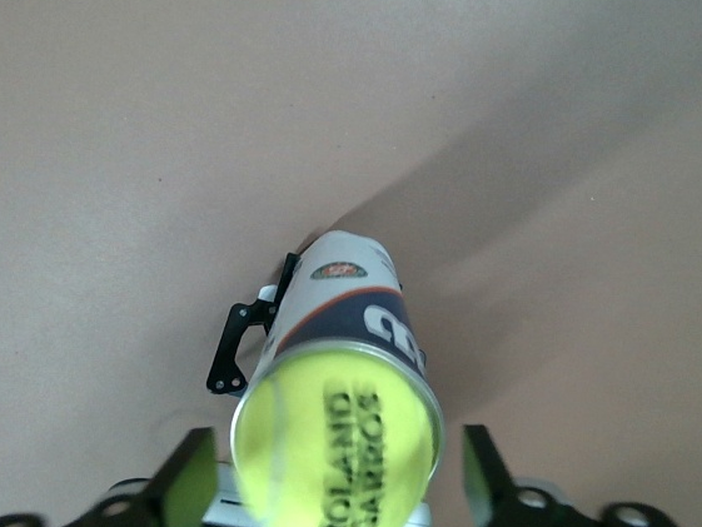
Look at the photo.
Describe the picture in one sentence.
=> A white and navy can with a yellow-green tennis ball showing at its near end is in front of a gripper's jaws, against a plain pale surface.
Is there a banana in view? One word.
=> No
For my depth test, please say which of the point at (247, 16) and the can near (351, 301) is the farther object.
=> point at (247, 16)
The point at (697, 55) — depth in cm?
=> 31.9
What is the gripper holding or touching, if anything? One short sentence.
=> It doesn't appear to be gripping anything, though a can is in front of its open jaws.
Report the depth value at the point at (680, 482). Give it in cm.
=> 43.6
